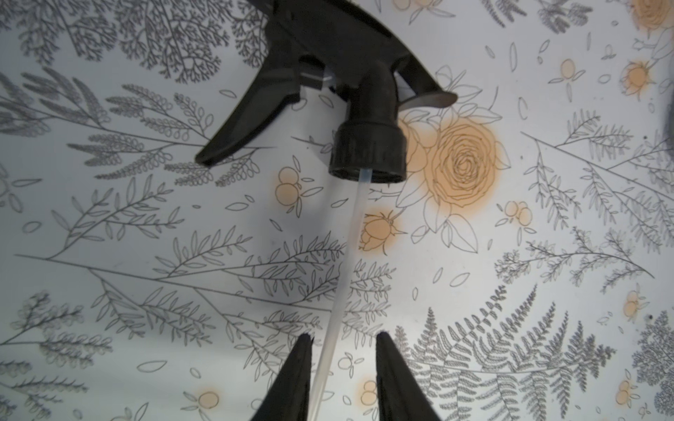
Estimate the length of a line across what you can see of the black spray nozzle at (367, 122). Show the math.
Physical span ≈ 3.6 cm
Edges: (367, 72), (367, 169)
Span in the image = 169 - 72 = 97 px
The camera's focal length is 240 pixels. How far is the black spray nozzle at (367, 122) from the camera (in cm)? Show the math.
Depth = focal length * physical span / span in the image = 240 * 3.6 / 97 = 8.9 cm
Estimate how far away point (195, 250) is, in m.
0.102
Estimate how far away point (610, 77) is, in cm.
13.2
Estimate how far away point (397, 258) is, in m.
0.120
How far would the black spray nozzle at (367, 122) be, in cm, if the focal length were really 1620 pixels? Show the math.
Depth = focal length * physical span / span in the image = 1620 * 3.6 / 97 = 60.1 cm
